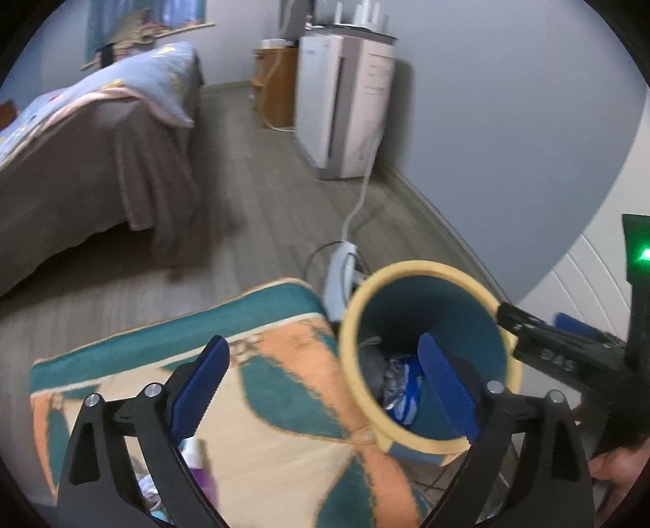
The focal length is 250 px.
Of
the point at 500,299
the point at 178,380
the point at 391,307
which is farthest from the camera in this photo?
the point at 500,299

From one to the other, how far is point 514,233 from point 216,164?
113.1cm

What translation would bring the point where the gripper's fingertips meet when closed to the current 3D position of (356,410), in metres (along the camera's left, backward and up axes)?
(-0.032, -0.101, -0.114)

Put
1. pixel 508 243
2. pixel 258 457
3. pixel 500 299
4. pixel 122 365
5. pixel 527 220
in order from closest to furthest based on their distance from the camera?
pixel 258 457 → pixel 122 365 → pixel 527 220 → pixel 508 243 → pixel 500 299

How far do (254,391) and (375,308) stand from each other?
193 millimetres

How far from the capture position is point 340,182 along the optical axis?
94.4cm

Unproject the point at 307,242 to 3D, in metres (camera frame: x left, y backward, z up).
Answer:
(0.052, -0.716, 0.075)

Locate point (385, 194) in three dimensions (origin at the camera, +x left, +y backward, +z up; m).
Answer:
(-0.233, -0.927, 0.289)

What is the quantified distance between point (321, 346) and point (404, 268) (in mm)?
152

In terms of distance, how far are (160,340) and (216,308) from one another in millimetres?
86

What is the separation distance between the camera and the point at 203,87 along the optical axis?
2.068 m

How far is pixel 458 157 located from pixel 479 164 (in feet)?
0.267

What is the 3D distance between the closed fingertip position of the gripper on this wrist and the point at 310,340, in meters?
0.160

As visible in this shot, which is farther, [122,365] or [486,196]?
[486,196]

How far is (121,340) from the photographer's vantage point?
0.235 metres

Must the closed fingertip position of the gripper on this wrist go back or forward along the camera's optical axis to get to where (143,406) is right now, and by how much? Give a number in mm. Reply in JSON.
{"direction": "back", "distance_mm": 76}

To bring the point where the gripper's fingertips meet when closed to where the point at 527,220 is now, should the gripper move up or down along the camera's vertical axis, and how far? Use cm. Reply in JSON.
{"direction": "up", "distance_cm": 15.2}

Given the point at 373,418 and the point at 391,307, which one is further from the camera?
the point at 391,307

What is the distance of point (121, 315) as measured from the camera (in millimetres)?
489

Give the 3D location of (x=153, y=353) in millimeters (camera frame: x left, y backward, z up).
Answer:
(207, -236, -103)

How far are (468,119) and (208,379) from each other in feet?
2.552

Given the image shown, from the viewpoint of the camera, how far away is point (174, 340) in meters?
0.251

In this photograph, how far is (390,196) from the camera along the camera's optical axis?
0.922 metres

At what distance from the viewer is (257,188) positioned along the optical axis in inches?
34.16

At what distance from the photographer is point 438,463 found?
17.8 centimetres

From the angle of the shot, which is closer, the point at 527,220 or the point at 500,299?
the point at 527,220

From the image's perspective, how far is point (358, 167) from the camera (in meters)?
0.943
